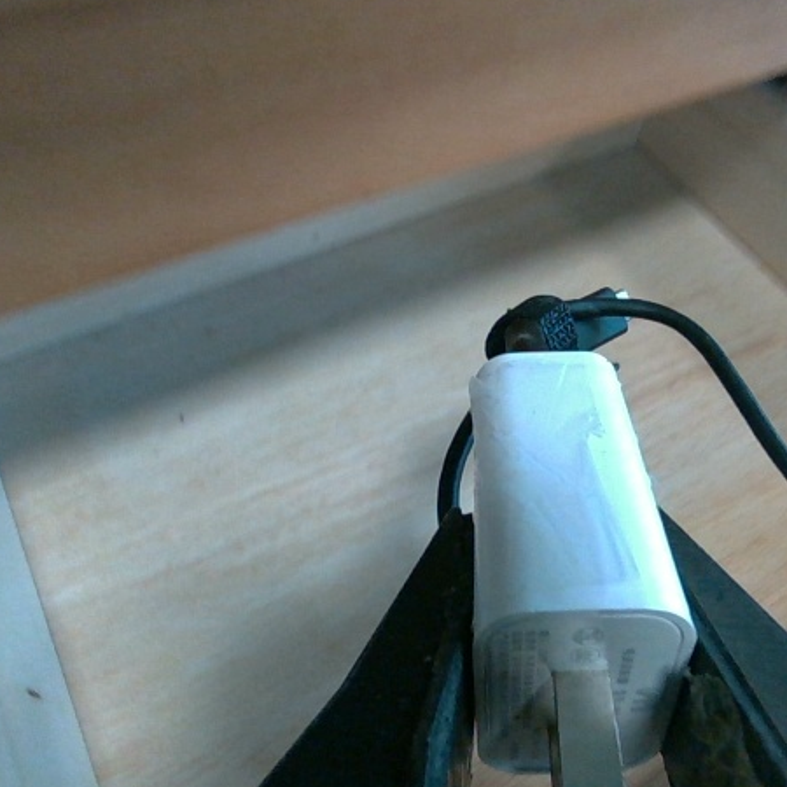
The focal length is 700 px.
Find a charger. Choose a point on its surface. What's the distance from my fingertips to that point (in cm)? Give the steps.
Where the fingertips would meet: pixel (551, 530), depth ≈ 10.2 cm
Charger: pixel (583, 630), depth ≈ 7.0 cm
Forward = object depth − fingertip depth = 7.0 − 10.2 = -3.2 cm
Right of the fingertips ≈ 0.0 cm
Down from the fingertips ≈ 0.4 cm
Total distance = √(forward² + right² + down²) = √((-3.2)² + 0.0² + 0.4²) = 3.2 cm
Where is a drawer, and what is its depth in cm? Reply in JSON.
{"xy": [184, 459], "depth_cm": 26.7}
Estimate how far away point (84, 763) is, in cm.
20.3
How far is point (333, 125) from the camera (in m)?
0.168
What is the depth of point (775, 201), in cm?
32.8
